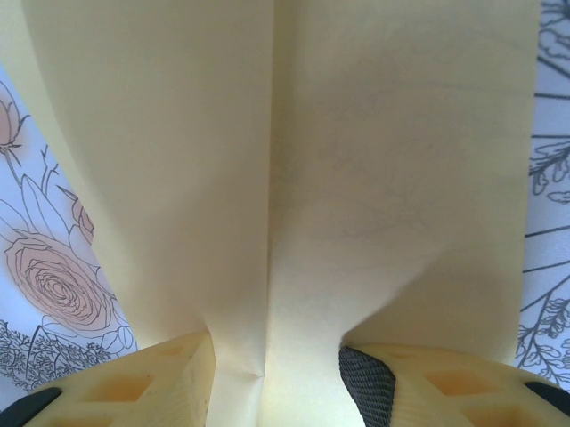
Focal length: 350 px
| the pale-yellow paper sheet at (388, 107) left/right of gripper | Right |
| measured depth of the pale-yellow paper sheet at (388, 107) | 55 mm |
